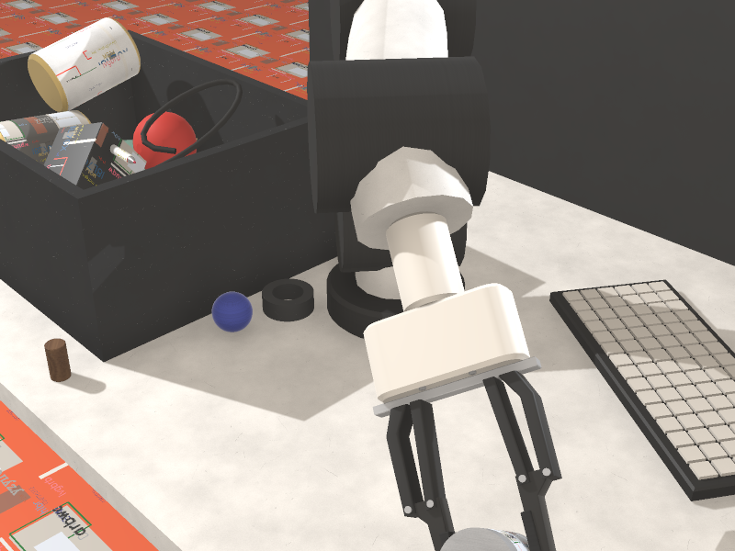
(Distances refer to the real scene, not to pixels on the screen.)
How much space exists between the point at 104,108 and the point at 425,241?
0.75 metres

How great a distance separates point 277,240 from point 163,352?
0.17m

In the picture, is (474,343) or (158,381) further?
(158,381)

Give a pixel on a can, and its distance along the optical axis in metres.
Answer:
(84, 64), 1.111 metres

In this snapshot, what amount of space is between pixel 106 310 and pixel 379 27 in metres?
0.37

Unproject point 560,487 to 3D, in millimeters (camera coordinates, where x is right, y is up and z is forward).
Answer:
(153, -168, 776)

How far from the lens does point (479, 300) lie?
0.61m

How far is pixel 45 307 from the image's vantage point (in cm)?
97.8

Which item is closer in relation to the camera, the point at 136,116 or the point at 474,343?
the point at 474,343

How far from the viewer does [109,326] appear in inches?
35.69

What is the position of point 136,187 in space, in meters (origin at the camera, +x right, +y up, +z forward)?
(-0.205, 0.078, 0.869)

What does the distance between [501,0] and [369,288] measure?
52.5 centimetres

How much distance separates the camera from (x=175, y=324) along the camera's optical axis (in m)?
0.96

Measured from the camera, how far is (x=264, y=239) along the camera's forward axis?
3.296 feet

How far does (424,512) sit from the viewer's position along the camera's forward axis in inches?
23.69

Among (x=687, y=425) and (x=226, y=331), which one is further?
(x=226, y=331)

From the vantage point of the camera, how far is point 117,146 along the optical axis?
3.352 ft

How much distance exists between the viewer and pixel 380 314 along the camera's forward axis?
931 mm
